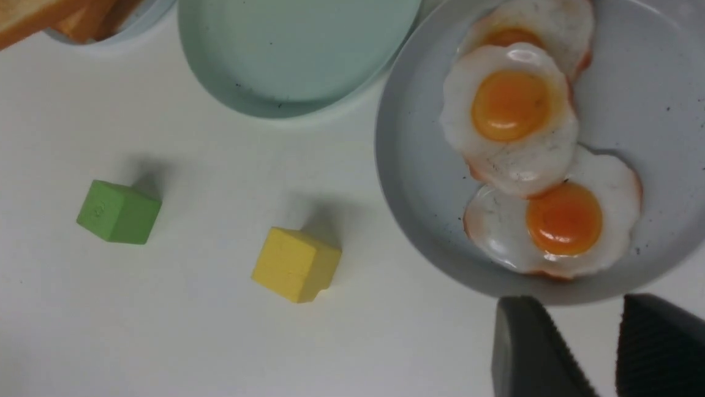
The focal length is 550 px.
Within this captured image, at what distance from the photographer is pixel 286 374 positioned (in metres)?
0.35

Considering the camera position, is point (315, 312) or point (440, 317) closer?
point (440, 317)

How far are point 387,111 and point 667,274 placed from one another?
0.17 m

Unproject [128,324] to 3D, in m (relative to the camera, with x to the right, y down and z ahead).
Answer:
(-0.161, 0.091, 0.403)

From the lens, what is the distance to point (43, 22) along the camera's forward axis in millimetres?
390

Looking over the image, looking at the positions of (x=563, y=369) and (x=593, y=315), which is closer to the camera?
(x=563, y=369)

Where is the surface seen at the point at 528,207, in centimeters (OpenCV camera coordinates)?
(9.5, 0.5, 29.8)

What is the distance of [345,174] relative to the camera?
1.155 ft

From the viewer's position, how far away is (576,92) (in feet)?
0.99

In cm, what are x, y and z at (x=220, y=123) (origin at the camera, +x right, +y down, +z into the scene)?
(-9.4, -5.3, 39.7)

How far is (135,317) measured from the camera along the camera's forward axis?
402 millimetres

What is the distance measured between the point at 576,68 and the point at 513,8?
5.1 cm

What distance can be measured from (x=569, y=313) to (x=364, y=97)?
176 mm

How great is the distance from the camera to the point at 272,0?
390mm

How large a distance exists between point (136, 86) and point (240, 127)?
105 mm

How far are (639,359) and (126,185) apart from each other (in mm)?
393

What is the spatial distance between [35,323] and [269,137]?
0.810 feet

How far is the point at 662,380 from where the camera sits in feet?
0.31

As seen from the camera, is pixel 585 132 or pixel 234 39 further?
pixel 234 39

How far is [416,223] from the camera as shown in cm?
31.9

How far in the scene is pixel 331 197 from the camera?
0.35m

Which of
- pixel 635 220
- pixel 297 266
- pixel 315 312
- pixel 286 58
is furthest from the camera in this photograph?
pixel 286 58

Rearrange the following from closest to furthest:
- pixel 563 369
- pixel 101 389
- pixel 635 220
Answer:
pixel 563 369
pixel 635 220
pixel 101 389
